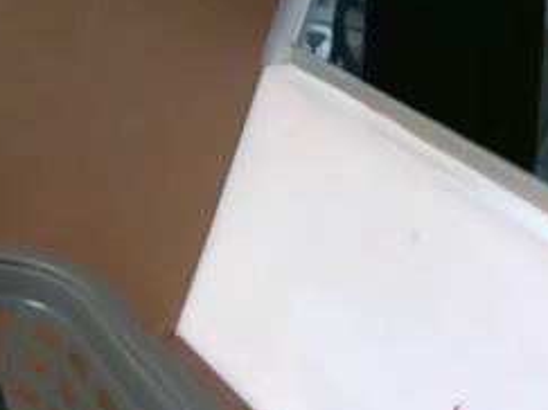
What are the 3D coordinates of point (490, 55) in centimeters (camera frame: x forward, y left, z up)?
(65.2, -19.6, 13.6)

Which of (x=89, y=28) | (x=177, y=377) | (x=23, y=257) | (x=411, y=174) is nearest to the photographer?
(x=177, y=377)

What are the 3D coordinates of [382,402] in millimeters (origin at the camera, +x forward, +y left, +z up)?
(719, -106, -190)

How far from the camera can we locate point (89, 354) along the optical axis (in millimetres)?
444

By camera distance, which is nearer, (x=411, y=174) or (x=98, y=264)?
(x=411, y=174)

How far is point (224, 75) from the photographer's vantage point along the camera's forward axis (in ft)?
2.44

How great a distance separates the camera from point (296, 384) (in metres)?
0.79

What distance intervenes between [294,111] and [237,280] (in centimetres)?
20.7

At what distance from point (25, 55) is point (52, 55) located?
2.3cm

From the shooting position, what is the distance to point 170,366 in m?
0.42

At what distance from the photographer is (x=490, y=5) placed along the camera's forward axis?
2.123 feet

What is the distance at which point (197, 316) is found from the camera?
34.92 inches

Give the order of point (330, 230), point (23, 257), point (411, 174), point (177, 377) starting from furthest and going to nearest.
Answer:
point (330, 230) > point (411, 174) > point (23, 257) > point (177, 377)

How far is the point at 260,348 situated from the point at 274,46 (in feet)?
1.08

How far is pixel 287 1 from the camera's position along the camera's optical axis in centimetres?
74.9

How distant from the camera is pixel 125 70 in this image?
65.5cm

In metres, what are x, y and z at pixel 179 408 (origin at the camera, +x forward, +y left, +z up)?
(0.394, 0.050, -0.107)

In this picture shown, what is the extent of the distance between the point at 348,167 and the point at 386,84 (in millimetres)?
93

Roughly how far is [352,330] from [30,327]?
0.36 m

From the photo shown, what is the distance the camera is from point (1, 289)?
45.7 centimetres

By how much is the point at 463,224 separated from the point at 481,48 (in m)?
0.16

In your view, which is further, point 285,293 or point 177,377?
point 285,293
